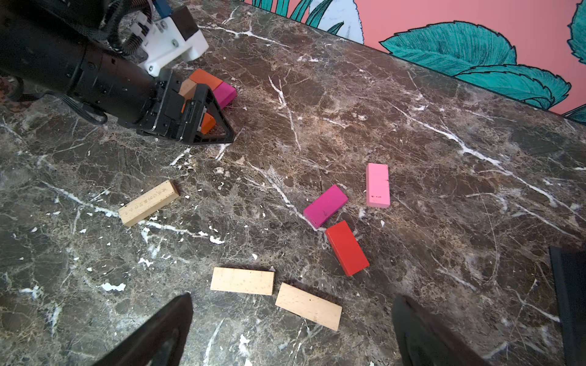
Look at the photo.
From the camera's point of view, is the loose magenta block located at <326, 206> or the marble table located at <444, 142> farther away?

It would be the marble table.

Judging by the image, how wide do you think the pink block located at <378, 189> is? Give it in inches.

About 1.3 in across.

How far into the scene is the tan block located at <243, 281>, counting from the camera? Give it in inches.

The depth is 9.8 in.

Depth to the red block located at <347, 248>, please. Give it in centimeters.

The red block located at <347, 248> sits about 26.4 cm away.

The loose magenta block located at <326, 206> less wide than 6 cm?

yes

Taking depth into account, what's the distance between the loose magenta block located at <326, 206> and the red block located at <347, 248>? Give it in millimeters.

Estimated: 58 mm.

